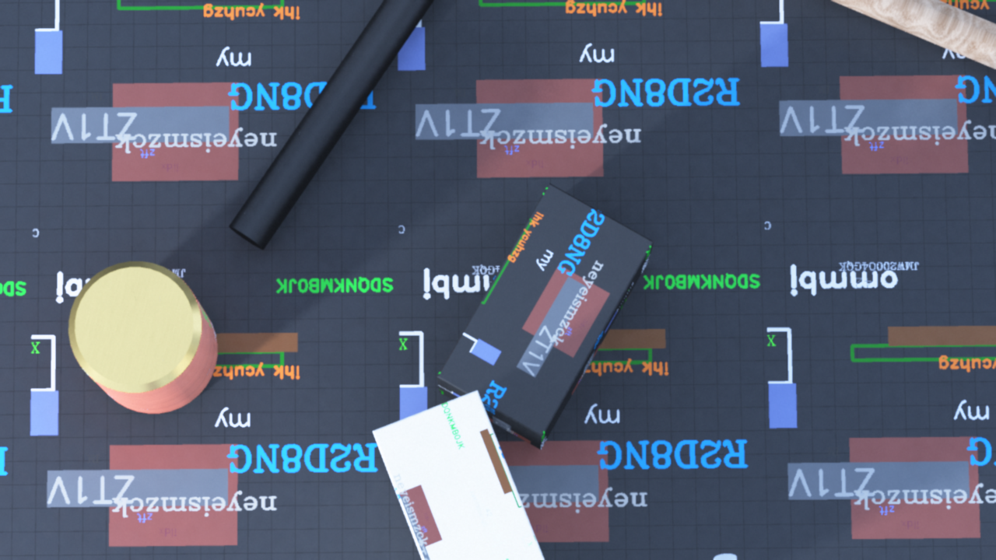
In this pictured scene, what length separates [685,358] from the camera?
6.205ft

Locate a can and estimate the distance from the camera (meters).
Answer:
[143, 337], 1.782 meters

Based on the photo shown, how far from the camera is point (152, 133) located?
1.912 m

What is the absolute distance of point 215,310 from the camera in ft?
6.220

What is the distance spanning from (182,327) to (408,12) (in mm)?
250

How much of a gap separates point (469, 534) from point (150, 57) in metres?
0.411

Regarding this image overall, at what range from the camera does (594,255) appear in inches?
71.84

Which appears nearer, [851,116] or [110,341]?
[110,341]

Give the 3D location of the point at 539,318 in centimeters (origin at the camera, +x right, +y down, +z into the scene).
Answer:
(2.4, 2.2, 181.9)

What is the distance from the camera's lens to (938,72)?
1.917m

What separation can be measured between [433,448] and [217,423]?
0.246 meters

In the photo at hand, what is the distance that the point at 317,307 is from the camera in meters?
1.896

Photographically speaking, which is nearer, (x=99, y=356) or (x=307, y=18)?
(x=99, y=356)

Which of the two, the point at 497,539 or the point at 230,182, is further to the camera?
the point at 230,182

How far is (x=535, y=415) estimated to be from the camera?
181.1 centimetres

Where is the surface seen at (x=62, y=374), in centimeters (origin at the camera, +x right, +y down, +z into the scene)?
(-25.6, 5.6, 189.0)

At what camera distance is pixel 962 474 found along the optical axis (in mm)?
1881

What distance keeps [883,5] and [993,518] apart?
308mm
